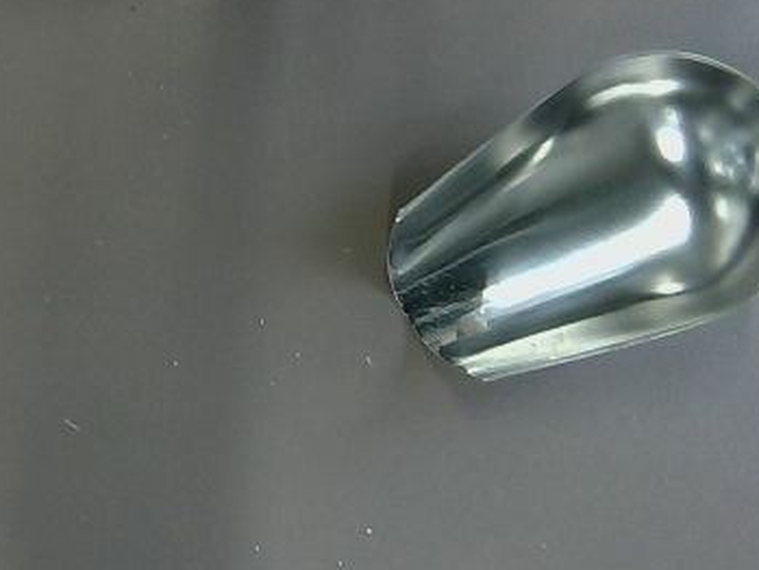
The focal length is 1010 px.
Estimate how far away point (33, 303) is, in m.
0.40
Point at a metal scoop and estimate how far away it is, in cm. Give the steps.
Location: (601, 214)
Edge pixels: (626, 58), (713, 318)
Apparent size = sqrt((713 - 626)^2 + (318 - 58)^2) = 274 px
Real size ≈ 9.6 cm
Depth = focal length * real size / apparent size = 1010 * 9.6 / 274 = 35.4 cm
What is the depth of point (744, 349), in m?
0.38
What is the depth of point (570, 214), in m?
0.36
